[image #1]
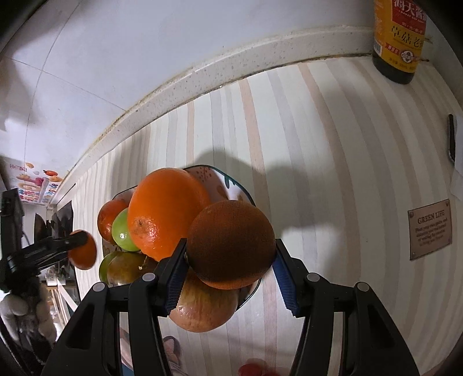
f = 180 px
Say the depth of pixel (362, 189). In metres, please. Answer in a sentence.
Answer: Relative to the camera, pixel (362, 189) sits at a depth of 0.13 m.
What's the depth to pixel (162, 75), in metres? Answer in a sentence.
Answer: The z-distance from the camera to pixel (162, 75) is 0.20 m.
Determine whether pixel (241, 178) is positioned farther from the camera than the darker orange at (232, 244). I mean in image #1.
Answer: Yes.
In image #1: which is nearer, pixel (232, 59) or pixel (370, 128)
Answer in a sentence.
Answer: Between pixel (232, 59) and pixel (370, 128), the one closer to the camera is pixel (370, 128).
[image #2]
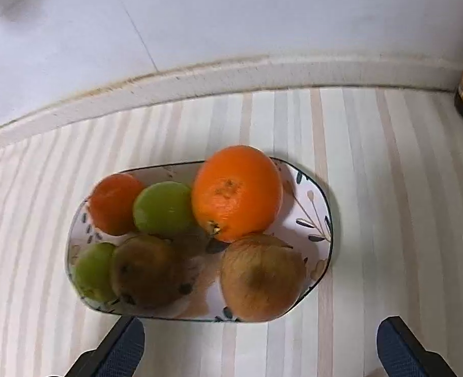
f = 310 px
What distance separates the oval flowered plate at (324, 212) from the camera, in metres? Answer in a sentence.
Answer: Measured from the camera, the oval flowered plate at (324, 212) is 0.27 m away.
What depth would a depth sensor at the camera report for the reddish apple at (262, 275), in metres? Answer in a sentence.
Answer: Seen from the camera, the reddish apple at (262, 275) lies at a depth of 0.20 m.
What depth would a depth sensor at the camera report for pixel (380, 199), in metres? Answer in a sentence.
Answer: From the viewpoint of this photo, pixel (380, 199) is 0.29 m away.
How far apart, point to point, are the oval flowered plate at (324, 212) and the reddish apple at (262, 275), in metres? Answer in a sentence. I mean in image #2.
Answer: The distance from the oval flowered plate at (324, 212) to the reddish apple at (262, 275) is 0.10 m.
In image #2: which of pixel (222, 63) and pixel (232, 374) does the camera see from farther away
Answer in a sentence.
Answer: Between pixel (232, 374) and pixel (222, 63), the one that lies farther from the camera is pixel (222, 63).
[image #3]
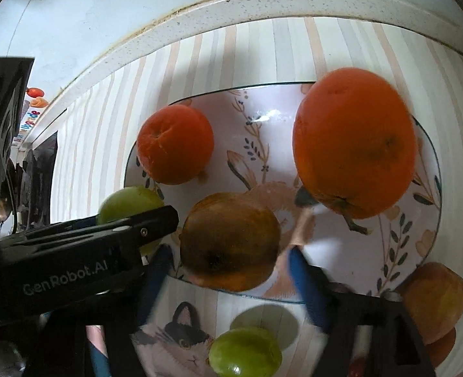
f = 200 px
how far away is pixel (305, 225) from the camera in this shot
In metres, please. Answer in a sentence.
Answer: Along the camera's viewing axis, pixel (305, 225) is 0.14 m out.
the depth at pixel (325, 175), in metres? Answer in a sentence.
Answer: The range from the camera to pixel (325, 175) is 0.08 m.
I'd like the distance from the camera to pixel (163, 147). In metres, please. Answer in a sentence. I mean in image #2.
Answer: Pixel (163, 147) lies at roughly 0.39 m from the camera.
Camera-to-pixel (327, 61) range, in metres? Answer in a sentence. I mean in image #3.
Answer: From the lens, pixel (327, 61) is about 0.15 m away.
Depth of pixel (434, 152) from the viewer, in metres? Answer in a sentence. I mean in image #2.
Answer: The distance from the camera to pixel (434, 152) comes out to 0.30 m.
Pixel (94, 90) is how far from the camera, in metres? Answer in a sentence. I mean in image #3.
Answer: The depth at pixel (94, 90) is 0.29 m.
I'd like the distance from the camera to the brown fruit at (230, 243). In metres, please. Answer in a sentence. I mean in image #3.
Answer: Along the camera's viewing axis, the brown fruit at (230, 243) is 0.10 m out.
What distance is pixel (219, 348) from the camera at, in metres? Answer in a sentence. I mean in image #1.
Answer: The distance between the lens and pixel (219, 348) is 0.16 m.
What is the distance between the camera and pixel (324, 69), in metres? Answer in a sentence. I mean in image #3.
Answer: In camera coordinates, pixel (324, 69) has a depth of 0.15 m.
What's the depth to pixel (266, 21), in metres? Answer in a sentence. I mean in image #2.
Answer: Pixel (266, 21) has a depth from the camera of 0.32 m.
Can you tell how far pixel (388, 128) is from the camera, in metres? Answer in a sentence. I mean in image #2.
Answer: The distance from the camera to pixel (388, 128) comes out to 0.33 m.
